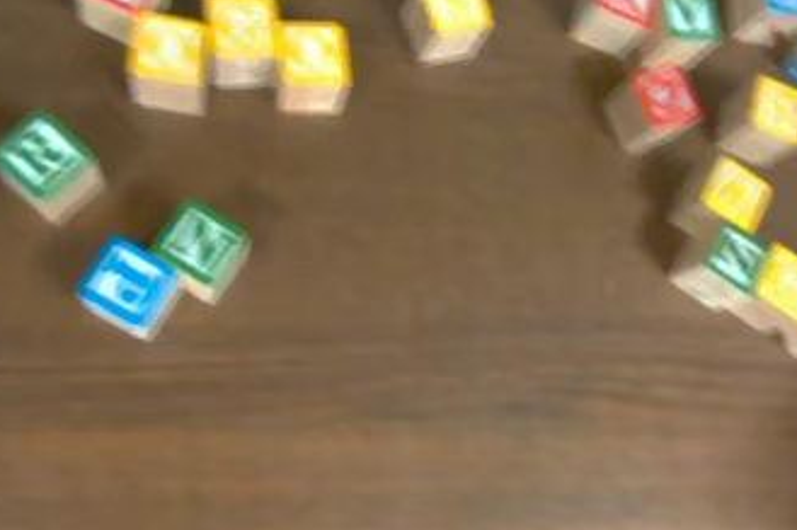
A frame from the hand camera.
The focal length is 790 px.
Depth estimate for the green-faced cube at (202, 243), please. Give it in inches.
About 13.3 inches.
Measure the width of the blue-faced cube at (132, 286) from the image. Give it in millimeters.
About 35 millimeters.
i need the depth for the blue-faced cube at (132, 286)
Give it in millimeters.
About 328 millimeters.
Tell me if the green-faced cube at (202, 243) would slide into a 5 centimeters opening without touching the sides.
Yes.
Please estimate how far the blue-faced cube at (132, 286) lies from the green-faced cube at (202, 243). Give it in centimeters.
About 3.5 centimeters.
